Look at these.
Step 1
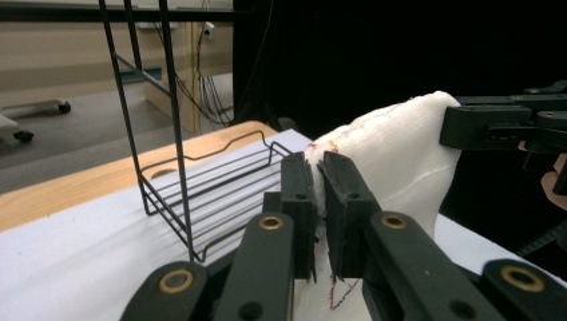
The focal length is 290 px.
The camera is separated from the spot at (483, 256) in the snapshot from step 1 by 36.6cm.
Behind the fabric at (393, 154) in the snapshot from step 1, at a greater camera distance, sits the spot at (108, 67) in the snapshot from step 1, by 110.9cm.
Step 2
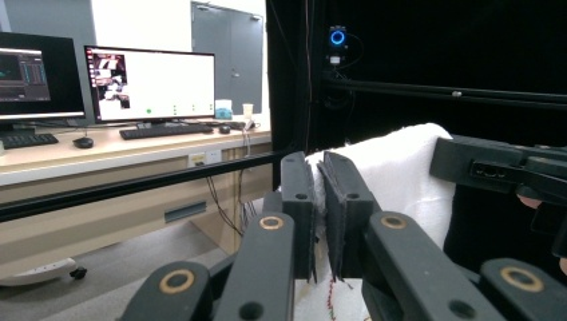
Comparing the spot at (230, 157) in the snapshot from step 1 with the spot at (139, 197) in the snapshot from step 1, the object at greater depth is the spot at (230, 157) in the snapshot from step 1.
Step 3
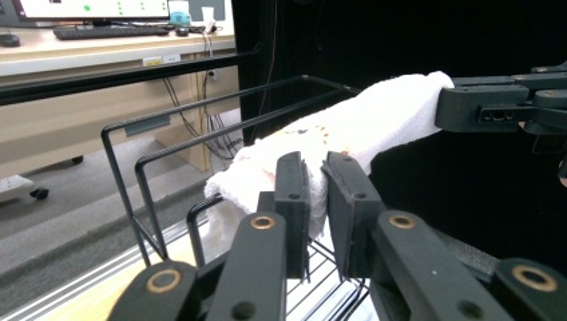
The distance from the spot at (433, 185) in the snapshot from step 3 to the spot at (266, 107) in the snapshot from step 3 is 79.5cm.
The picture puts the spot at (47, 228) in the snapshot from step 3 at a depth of 127.7cm.
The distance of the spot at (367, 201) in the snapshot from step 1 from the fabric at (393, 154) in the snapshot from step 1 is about 7.4cm.
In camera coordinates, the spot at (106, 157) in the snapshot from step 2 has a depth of 112.8cm.
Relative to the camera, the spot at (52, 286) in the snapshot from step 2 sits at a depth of 143.1cm.
